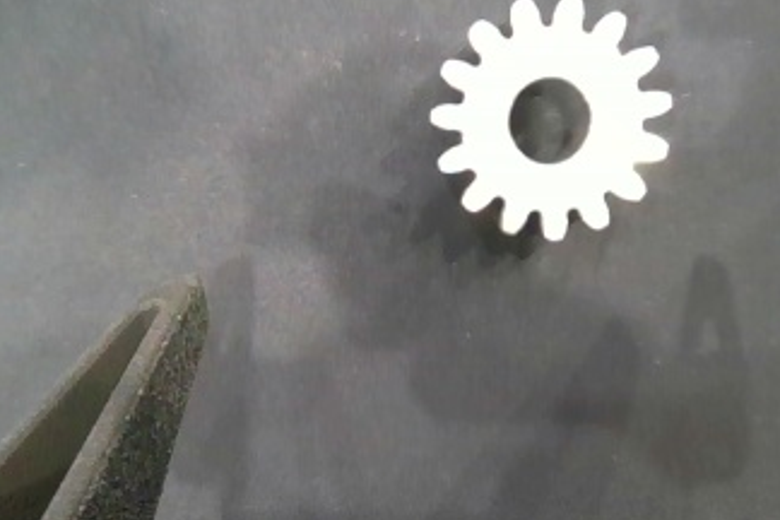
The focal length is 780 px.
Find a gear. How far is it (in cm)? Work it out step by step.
Pixel: (554, 66)
Edge pixels: (432, 117), (653, 117)
Size in pixels = 653 - 432 = 221 px
Real size ≈ 4.0 cm
Distance from the camera = focal length * real size / size in pixels = 780 * 4.0 / 221 = 14.1 cm
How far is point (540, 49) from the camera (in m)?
0.14
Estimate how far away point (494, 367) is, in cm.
17.2
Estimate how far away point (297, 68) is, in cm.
15.8
